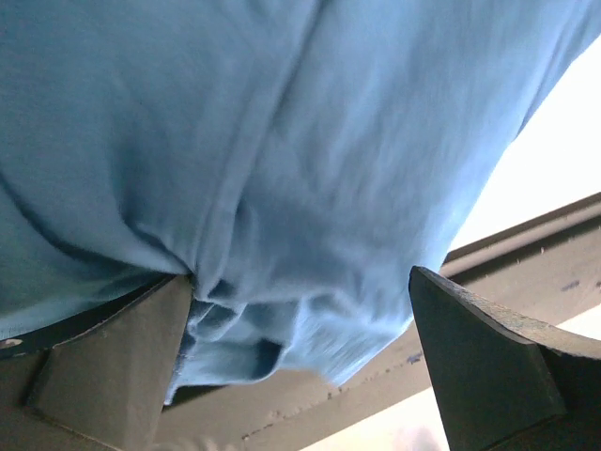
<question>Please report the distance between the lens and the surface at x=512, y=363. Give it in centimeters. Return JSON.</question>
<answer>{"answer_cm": 7.5}</answer>
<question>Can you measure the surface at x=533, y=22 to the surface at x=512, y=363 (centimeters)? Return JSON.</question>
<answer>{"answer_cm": 12.2}</answer>
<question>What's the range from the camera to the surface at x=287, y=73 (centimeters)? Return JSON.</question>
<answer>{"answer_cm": 10.8}</answer>
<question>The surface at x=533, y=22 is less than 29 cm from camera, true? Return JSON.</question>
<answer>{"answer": true}</answer>
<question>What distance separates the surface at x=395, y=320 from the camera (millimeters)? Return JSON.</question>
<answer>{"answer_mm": 194}</answer>
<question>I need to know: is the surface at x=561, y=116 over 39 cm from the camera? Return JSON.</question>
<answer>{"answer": false}</answer>
